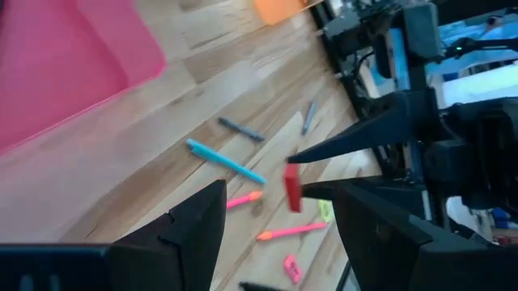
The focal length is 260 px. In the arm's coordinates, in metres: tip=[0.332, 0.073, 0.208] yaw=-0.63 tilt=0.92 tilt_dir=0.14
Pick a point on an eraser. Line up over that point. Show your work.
Eraser: pixel (291, 187)
Spot straight below the gripper: (121, 204)
Error right in the image ≈ 0.044 m
Error up in the image ≈ 0.008 m
Image right, in the arm's axes = (cos(yaw), sin(yaw)) = (cos(-0.63), sin(-0.63)) = (0.808, -0.589)
Image up, in the arm's axes = (-sin(yaw), cos(yaw)) = (0.589, 0.808)
Move = error right × image right + error up × image up = 0.044 × (0.808, -0.589) + 0.008 × (0.589, 0.808) = (0.040, -0.019) m
Goal = tip + move = (0.332, 0.073) + (0.040, -0.019) = (0.372, 0.054) m
Distance to move = √(0.040² + (-0.019)²) = 0.044 m
Lined up before moving (within 0.02 m)? 0.044 ≥ 0.02, so no
